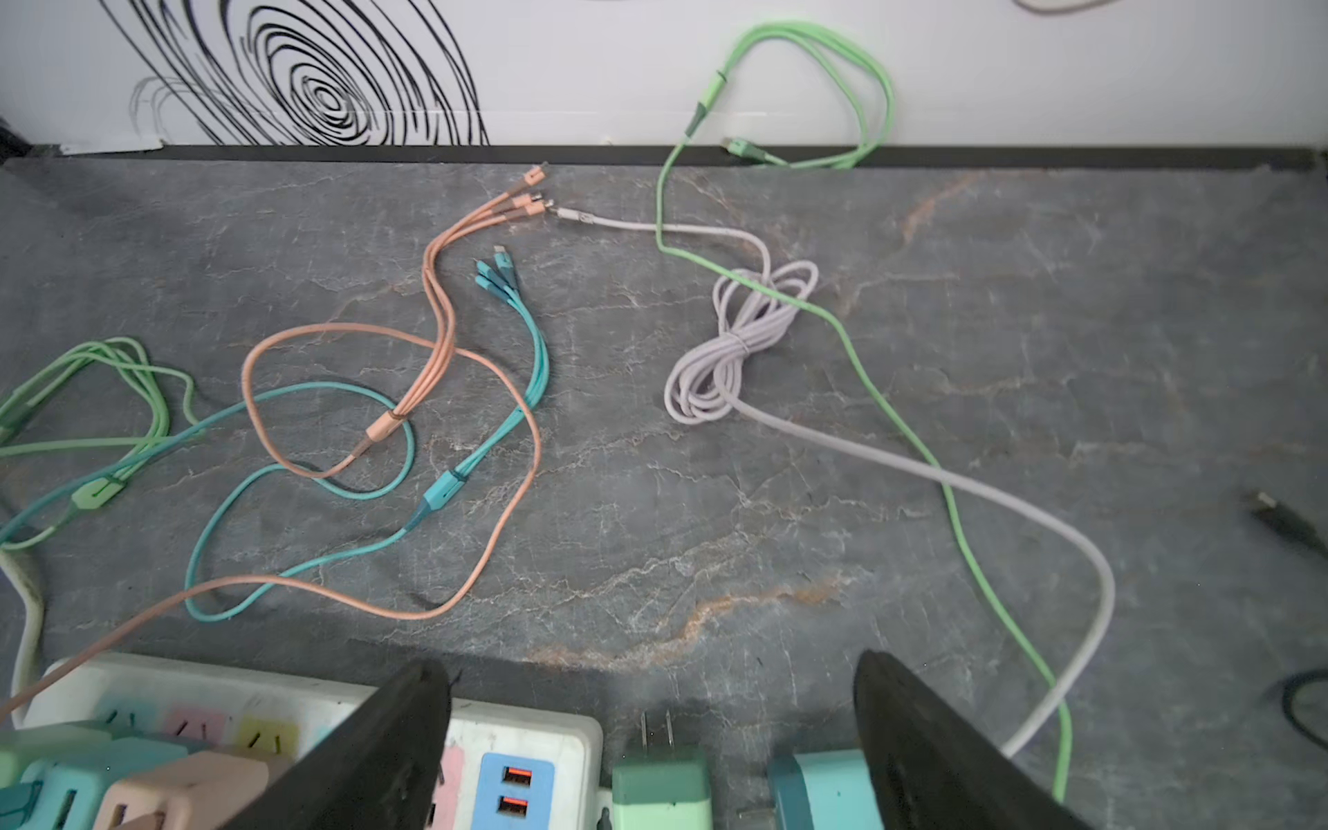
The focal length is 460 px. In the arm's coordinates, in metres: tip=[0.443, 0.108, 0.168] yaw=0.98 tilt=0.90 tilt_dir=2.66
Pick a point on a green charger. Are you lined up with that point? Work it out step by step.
Green charger: at (661, 776)
Where the gripper would land if it went straight down: (684, 653)
Gap right in the image ~ -0.011 m
Gap up in the image ~ -0.045 m
Image right, in the arm's axes = (cos(yaw), sin(yaw)) = (cos(0.98), sin(0.98)) = (0.557, 0.830)
Image up, in the arm's axes = (-sin(yaw), cos(yaw)) = (-0.830, 0.557)
Move = gap right * image right + gap up * image up = -0.011 * (0.557, 0.830) + (-0.045) * (-0.830, 0.557) = (0.031, -0.034) m
New position = tip + move = (0.443, 0.108) + (0.031, -0.034) = (0.474, 0.074) m
Length of the move = sqrt(0.031**2 + (-0.034)**2) = 0.046 m
Lined up (within 0.02 m)? 0.046 >= 0.02, so no
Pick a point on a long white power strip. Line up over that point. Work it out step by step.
Long white power strip: at (232, 707)
Where the gripper would land if it went straight down: (684, 653)
Gap right in the image ~ -0.226 m
Gap up in the image ~ -0.023 m
Image right, in the arm's axes = (cos(yaw), sin(yaw)) = (cos(0.98), sin(0.98)) = (0.557, 0.830)
Image up, in the arm's axes = (-sin(yaw), cos(yaw)) = (-0.830, 0.557)
Move = gap right * image right + gap up * image up = -0.226 * (0.557, 0.830) + (-0.023) * (-0.830, 0.557) = (-0.107, -0.200) m
New position = tip + move = (0.443, 0.108) + (-0.107, -0.200) = (0.336, -0.092) m
Length of the move = sqrt((-0.107)**2 + (-0.200)**2) = 0.227 m
Lined up to begin with (within 0.02 m)? 0.227 >= 0.02, so no
